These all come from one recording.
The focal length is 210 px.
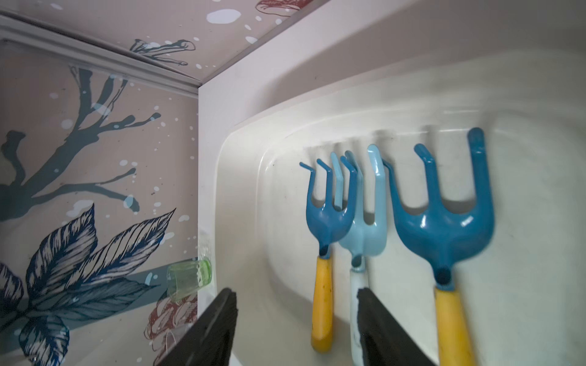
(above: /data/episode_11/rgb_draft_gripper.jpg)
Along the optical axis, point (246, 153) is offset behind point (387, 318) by 22.8 centimeters.
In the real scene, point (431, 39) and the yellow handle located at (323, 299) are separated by 26.5 centimeters, point to point.
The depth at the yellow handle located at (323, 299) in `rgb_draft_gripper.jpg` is 23.8 centimeters.
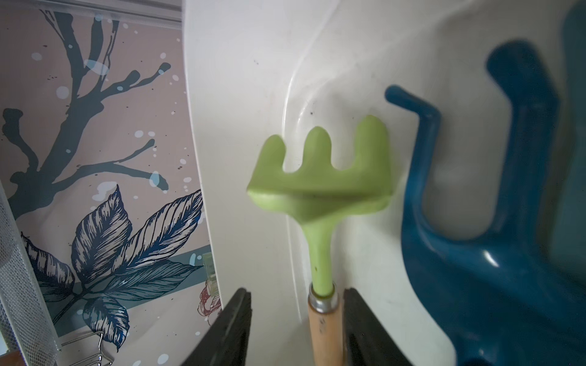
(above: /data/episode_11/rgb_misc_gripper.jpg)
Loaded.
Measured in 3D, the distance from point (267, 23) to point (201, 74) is 4.9 centimeters.
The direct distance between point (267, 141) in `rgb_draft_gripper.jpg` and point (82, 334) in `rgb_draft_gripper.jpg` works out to 59.0 centimeters.
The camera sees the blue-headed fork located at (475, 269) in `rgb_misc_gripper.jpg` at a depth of 7.3 centimeters.
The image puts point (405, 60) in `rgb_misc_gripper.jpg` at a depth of 8.8 centimeters.
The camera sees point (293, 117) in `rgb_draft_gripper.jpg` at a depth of 21.4 centimeters.
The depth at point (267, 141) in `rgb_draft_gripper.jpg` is 28.7 centimeters.
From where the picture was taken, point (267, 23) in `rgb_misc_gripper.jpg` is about 9.1 centimeters away.
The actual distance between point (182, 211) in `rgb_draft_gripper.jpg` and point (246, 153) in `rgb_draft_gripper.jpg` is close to 39.3 centimeters.
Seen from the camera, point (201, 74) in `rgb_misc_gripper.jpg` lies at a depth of 11.6 centimeters.
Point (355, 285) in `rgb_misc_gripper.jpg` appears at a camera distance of 14.2 centimeters.
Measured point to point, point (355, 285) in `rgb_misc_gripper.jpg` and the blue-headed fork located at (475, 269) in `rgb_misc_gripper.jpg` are 8.1 centimeters apart.
